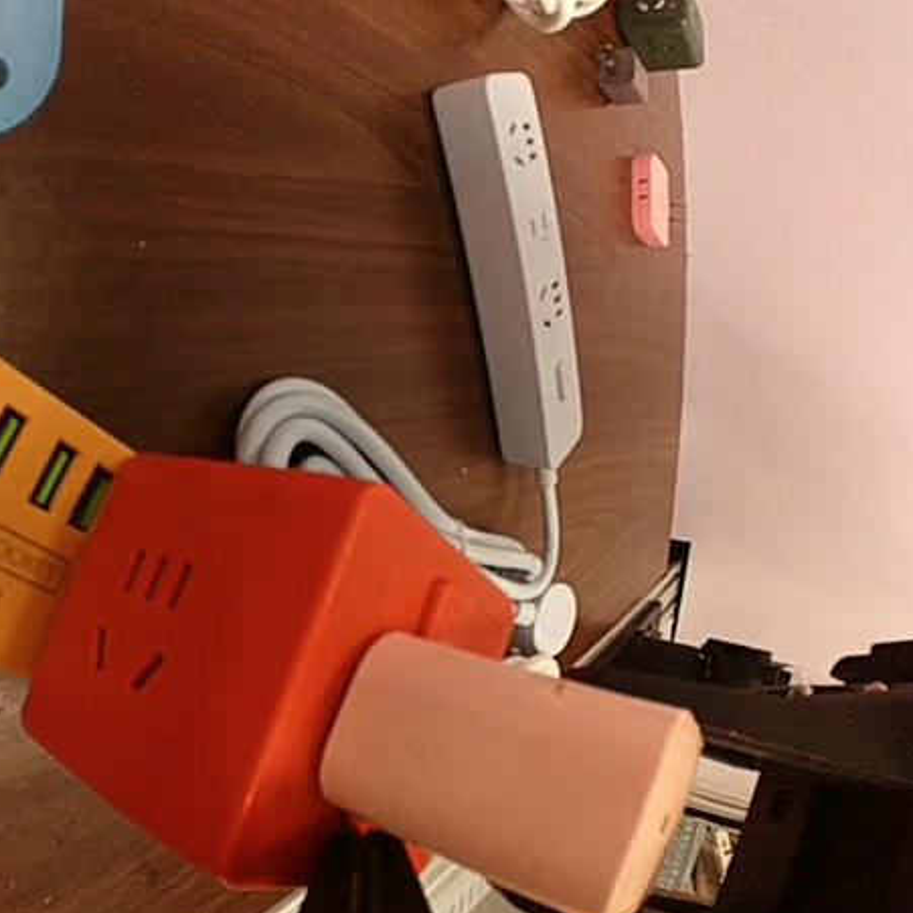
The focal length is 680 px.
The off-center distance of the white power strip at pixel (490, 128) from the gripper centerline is 5 cm right.
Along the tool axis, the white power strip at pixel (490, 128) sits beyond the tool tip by 20 cm.
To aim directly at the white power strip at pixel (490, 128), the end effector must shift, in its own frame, up.
